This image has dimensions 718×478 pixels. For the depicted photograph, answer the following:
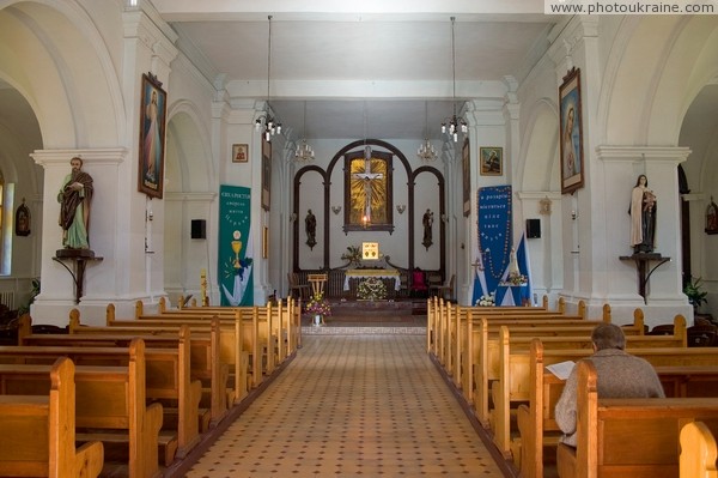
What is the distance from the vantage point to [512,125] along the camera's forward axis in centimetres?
1311

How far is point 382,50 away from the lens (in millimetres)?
11500

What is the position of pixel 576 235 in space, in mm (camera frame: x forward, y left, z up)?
(8773, -3191, 53)

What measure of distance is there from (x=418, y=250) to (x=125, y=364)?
16449 millimetres

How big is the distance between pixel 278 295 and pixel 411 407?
12989 millimetres

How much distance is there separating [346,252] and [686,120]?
35.4 feet

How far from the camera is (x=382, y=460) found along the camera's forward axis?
4234mm

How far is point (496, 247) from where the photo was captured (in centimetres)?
1309

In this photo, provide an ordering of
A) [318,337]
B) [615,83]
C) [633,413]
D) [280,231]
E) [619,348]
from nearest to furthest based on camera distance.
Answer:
[633,413] → [619,348] → [615,83] → [318,337] → [280,231]

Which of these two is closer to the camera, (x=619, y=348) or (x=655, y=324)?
(x=619, y=348)

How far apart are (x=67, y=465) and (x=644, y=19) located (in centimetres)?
763

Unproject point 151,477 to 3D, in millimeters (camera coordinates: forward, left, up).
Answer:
(3559, 1237, -1419)

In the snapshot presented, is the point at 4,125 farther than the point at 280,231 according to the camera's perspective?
No

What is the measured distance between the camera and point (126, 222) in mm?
8164

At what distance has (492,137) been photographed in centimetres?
1395

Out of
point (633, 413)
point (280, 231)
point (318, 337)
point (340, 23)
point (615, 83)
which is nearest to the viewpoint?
point (633, 413)

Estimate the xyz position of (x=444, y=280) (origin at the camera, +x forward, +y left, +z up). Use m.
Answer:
(19.88, -2.85, -1.39)

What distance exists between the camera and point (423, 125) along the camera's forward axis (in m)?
18.4

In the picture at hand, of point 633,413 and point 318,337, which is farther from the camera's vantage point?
point 318,337

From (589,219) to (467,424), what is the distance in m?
4.12

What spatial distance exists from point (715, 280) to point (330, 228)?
37.5ft

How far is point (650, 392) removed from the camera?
9.08 feet

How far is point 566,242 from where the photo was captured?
917 centimetres
